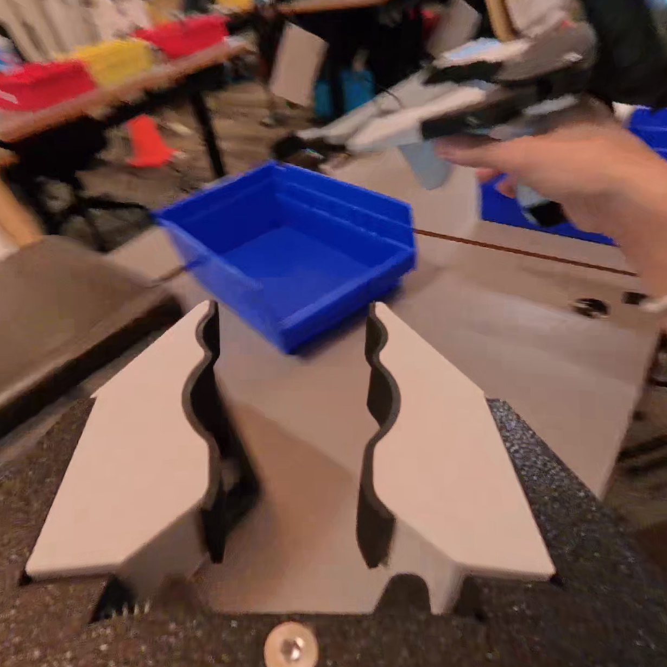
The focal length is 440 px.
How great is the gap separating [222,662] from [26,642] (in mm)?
26

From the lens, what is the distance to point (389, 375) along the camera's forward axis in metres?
0.102

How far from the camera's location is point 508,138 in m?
0.302

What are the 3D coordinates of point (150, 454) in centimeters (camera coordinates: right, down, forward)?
(-3.4, 2.2, 7.6)

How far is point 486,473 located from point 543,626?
0.083 feet

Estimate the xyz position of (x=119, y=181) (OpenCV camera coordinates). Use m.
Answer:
(-1.629, -1.135, 3.211)

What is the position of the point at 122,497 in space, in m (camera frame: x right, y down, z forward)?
(-0.035, 0.027, 0.068)

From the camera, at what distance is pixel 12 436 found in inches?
7.31

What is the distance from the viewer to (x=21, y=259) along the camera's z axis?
10.99 inches

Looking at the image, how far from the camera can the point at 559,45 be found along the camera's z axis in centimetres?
28.7

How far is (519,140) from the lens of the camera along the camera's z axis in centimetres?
29.7

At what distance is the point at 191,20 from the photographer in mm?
2060

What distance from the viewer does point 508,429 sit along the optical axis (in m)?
0.089

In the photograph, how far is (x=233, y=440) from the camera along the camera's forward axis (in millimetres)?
306

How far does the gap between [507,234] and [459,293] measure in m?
0.156
